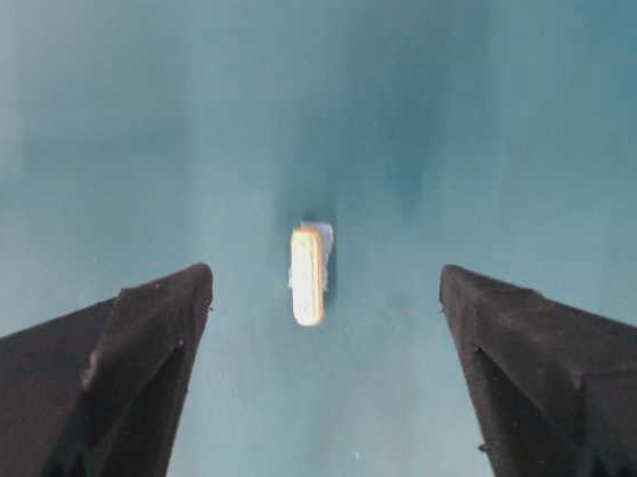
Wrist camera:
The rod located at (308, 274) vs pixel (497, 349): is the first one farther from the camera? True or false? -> true
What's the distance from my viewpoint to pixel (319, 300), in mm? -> 187 mm
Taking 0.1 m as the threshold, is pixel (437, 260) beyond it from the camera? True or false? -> true
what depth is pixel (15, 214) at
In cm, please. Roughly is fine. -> 19 cm
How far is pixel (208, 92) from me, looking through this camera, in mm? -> 181 mm
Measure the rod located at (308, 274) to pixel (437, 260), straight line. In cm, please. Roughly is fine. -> 3 cm
